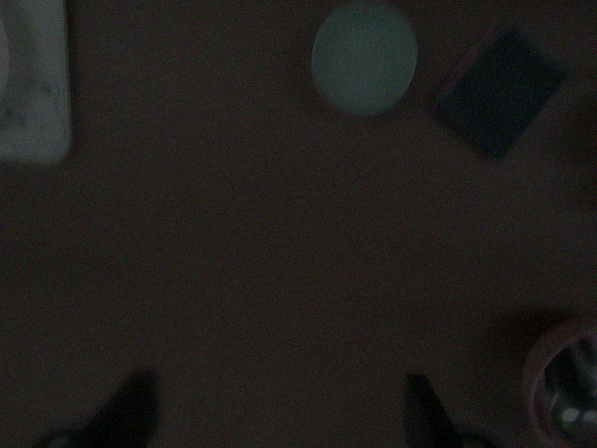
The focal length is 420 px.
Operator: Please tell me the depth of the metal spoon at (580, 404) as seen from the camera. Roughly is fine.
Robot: 0.52 metres.
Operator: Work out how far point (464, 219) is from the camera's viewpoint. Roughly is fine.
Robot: 0.56 metres.
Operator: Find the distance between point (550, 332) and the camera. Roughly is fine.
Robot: 0.54 metres.
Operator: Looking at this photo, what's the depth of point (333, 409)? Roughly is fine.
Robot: 0.62 metres.
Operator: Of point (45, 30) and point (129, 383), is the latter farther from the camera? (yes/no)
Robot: No.
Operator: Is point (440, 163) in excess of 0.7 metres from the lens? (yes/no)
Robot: No.
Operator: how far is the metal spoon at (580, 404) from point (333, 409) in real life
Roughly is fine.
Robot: 0.33 metres.
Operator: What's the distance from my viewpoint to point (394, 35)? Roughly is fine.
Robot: 0.50 metres.
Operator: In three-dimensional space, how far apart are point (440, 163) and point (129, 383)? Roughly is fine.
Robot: 0.49 metres.
